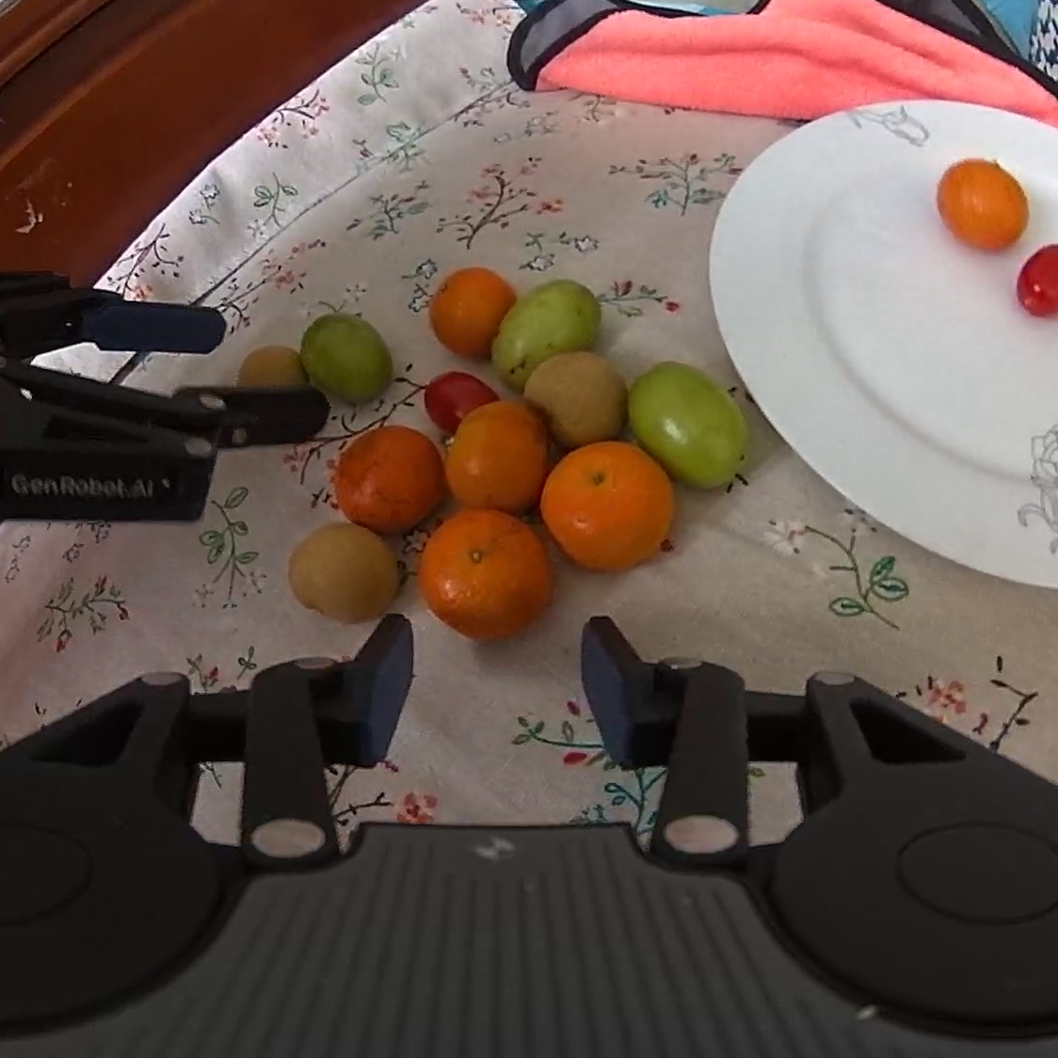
Suppose the robot picks up the orange at [484, 571], then the red cherry tomato at [1054, 278]. Which way does its hand move between the picks, left or right?
Right.
A person stands across from the camera looking straight at it. To that person, is the red cherry tomato at [1054, 278] on the left or right side of the orange at [484, 571]?
Left.
